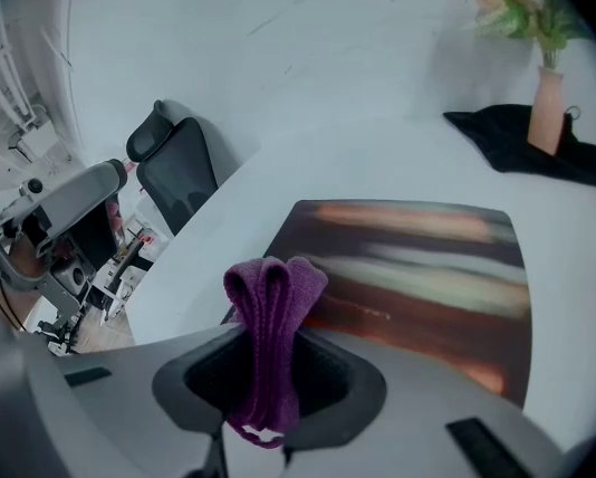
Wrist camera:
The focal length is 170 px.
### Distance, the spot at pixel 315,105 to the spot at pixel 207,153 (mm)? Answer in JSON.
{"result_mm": 435}

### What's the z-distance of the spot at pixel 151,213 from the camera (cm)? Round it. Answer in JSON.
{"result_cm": 102}

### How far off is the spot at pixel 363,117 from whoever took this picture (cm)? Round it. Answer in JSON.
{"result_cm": 36}

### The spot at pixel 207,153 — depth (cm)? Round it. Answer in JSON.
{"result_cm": 55}

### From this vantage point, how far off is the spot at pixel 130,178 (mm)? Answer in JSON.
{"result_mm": 875}

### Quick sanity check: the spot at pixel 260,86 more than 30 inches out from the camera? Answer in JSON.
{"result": false}

